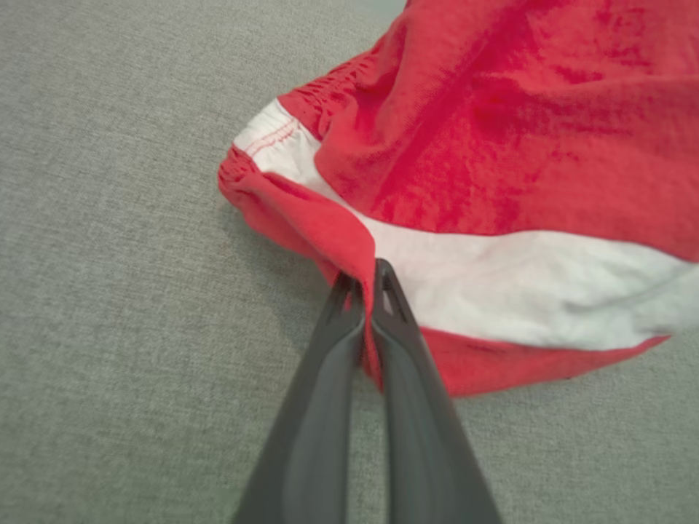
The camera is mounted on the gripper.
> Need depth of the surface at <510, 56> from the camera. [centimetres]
12.6 centimetres
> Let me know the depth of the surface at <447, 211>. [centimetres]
12.3 centimetres
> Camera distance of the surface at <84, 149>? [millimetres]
135 millimetres
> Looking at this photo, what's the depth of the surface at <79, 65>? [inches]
6.1 inches
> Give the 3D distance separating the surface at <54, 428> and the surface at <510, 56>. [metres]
0.189 metres
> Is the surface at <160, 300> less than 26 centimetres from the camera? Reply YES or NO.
YES
